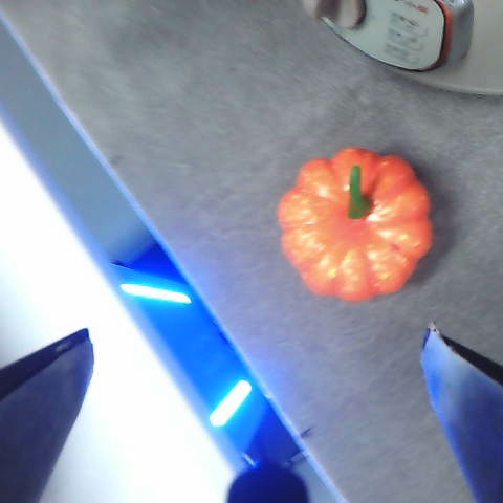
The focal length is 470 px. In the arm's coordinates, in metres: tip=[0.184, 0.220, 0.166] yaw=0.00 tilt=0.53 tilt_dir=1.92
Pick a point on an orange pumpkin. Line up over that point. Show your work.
Orange pumpkin: pixel (354, 222)
Where the gripper would land: (308, 323)
Gap right in the image ≈ 0.028 m
Gap up in the image ≈ 0.053 m
Image right, in the arm's axes = (cos(yaw), sin(yaw)) = (cos(0.00), sin(0.00)) = (1.000, 0.000)
Image up, in the arm's axes = (-sin(yaw), cos(yaw)) = (0.000, 1.000)
Move = gap right × image right + gap up × image up = 0.028 × (1.000, 0.000) + 0.053 × (0.000, 1.000) = (0.028, 0.053) m
New position = tip + move = (0.184, 0.220) + (0.028, 0.053) = (0.212, 0.273) m
Distance to move = √(0.028² + 0.053²) = 0.060 m
Already lined up (within 0.02 m)? 0.060 ≥ 0.02, so no
